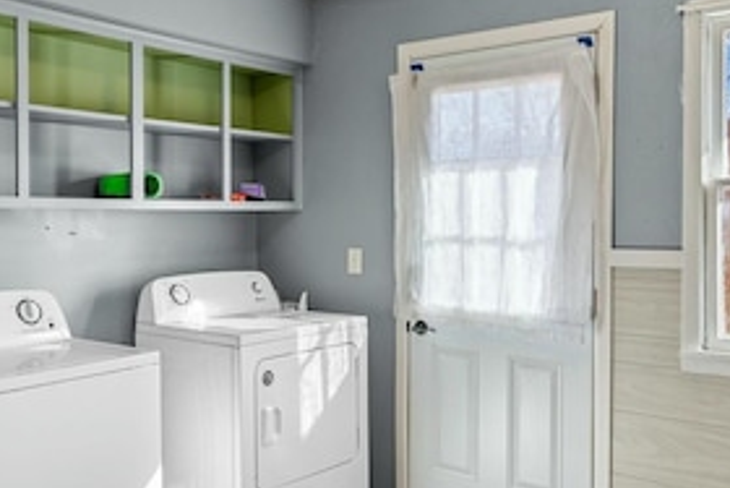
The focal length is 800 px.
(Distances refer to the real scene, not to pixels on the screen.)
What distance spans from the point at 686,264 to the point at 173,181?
2099 mm

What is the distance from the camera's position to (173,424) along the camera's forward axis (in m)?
3.04

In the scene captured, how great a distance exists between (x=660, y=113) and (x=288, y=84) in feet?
5.62

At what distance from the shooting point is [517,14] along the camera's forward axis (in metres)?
3.17

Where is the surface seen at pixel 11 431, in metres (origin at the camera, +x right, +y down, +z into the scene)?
(-0.98, 0.52, 2.16)

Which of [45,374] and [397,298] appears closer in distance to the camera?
[45,374]

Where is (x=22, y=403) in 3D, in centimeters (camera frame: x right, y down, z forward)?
(-96, 44, 218)

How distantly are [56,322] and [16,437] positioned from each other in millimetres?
736

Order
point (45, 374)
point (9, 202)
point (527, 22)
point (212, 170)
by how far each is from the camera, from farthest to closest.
point (212, 170) > point (527, 22) > point (9, 202) > point (45, 374)

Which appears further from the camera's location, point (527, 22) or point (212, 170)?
point (212, 170)

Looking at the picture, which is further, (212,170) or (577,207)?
(212,170)

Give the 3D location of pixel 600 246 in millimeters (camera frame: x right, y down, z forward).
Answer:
(850, 4, 3001)

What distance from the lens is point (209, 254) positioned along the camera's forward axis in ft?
12.2

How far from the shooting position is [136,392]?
2.50 metres

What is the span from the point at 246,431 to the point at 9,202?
1.16m

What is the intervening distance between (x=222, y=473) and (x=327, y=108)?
1.72 m

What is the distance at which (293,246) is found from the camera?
3890mm

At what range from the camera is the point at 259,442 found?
2.94 metres

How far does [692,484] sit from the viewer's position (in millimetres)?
2841

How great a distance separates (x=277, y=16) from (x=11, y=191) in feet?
4.74

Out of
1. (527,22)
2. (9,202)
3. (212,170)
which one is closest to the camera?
(9,202)

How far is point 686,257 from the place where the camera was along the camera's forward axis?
2809mm

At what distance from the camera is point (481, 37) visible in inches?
128
